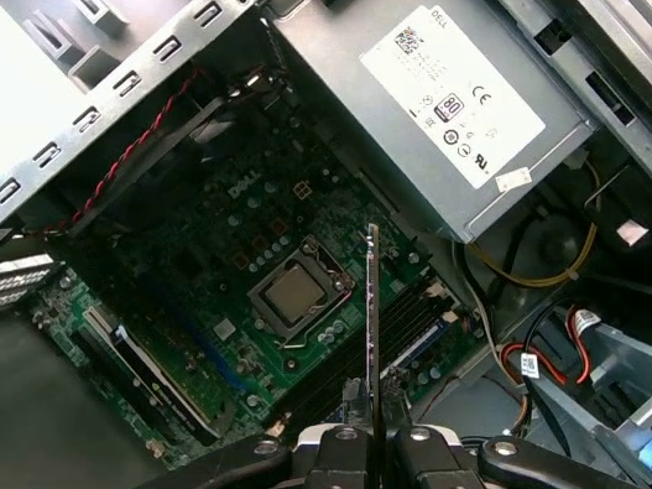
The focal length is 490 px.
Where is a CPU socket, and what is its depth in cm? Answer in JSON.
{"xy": [309, 284], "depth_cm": 35.2}
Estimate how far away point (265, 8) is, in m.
0.215
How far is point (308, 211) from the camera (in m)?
0.357
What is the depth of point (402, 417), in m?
0.137
